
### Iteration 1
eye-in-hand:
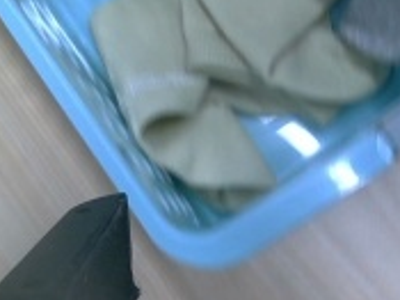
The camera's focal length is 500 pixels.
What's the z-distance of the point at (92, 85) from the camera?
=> 18.1 cm.
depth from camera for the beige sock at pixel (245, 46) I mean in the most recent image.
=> 20.0 cm.

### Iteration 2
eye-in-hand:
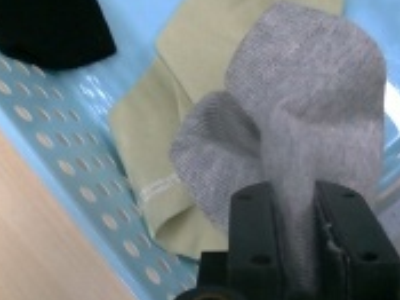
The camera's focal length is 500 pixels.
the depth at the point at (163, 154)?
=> 26.4 cm.
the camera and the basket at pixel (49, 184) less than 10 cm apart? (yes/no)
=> No.
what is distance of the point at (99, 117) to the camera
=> 28.8 cm.
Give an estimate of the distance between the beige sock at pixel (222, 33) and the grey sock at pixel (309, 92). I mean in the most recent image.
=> 14.5 cm.
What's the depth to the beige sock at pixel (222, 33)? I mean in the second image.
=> 26.7 cm.
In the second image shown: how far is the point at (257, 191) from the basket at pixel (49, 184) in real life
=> 12.2 cm.
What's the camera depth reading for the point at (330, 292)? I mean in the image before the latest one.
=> 20.4 cm.
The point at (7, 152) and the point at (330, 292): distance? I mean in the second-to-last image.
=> 15.5 cm.
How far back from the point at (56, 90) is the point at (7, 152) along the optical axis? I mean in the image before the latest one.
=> 8.7 cm.
